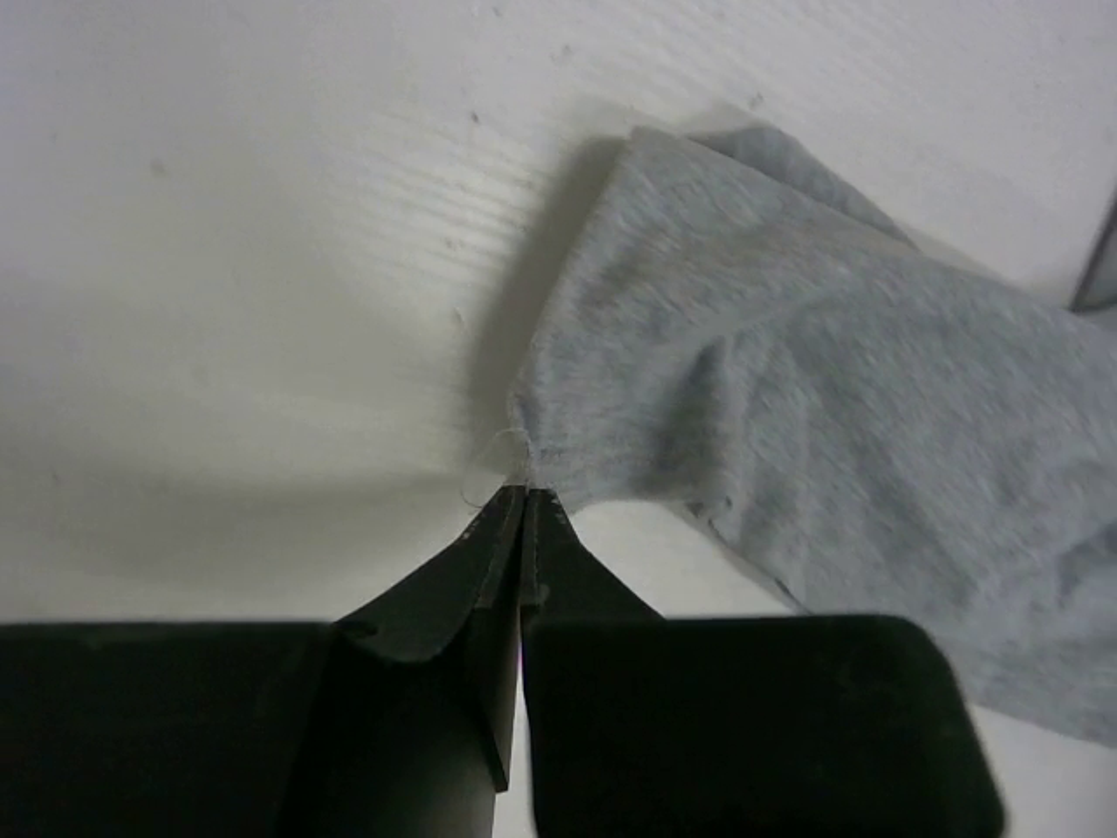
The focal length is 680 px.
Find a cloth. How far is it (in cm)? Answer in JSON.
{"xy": [875, 418], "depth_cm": 19.5}
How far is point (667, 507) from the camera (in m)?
0.19
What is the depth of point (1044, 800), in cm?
29.1
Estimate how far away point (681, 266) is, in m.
0.16
